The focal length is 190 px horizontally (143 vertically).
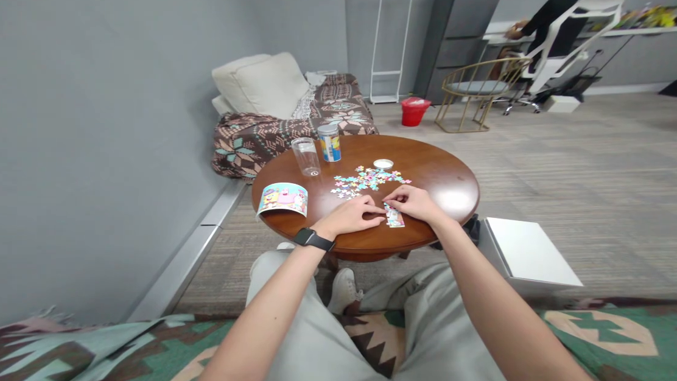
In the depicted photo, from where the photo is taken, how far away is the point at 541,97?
2.590m

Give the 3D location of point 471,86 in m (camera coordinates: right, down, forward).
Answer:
(1.135, -1.172, 1.677)

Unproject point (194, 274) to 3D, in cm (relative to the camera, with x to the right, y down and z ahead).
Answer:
(-67.6, 52.5, 87.1)

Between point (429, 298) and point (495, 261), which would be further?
point (495, 261)

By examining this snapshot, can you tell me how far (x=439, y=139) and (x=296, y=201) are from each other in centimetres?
194.6

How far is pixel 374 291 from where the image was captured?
53.5cm

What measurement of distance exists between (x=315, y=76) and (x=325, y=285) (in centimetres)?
298.1

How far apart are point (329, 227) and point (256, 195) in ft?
0.823

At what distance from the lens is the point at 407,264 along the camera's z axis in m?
0.818

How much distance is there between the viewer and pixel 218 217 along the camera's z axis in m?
1.132

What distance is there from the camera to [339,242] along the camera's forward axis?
1.144 ft

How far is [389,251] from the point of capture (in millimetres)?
343

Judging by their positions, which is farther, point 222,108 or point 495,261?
point 222,108

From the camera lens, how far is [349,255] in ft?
2.143

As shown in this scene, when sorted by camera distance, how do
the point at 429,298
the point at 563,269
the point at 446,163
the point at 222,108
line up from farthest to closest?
the point at 222,108, the point at 563,269, the point at 446,163, the point at 429,298

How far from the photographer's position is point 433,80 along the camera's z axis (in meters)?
2.660

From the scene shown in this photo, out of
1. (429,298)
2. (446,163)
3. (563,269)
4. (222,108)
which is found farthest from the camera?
(222,108)

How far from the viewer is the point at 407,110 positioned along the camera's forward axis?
6.862 ft

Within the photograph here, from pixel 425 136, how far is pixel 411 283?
1.919m

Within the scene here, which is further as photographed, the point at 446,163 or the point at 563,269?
the point at 563,269

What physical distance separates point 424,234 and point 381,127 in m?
2.233

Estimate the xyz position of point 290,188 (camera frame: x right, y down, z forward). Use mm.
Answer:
(-108, -5, 432)

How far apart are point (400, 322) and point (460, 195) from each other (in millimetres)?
413
